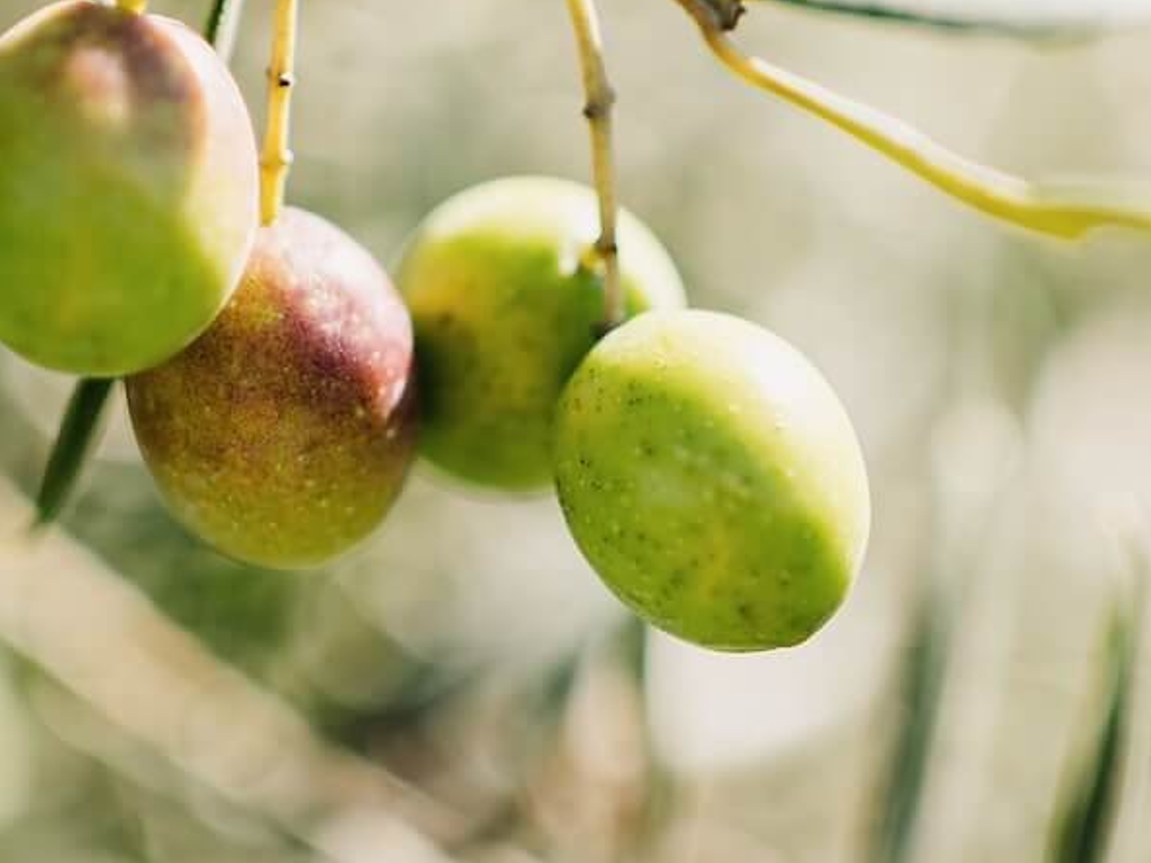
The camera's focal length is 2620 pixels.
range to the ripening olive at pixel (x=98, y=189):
13.2 cm.
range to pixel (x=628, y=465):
13.8 cm.
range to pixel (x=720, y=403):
13.8 cm.
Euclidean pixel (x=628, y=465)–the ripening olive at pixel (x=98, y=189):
3.1 cm.
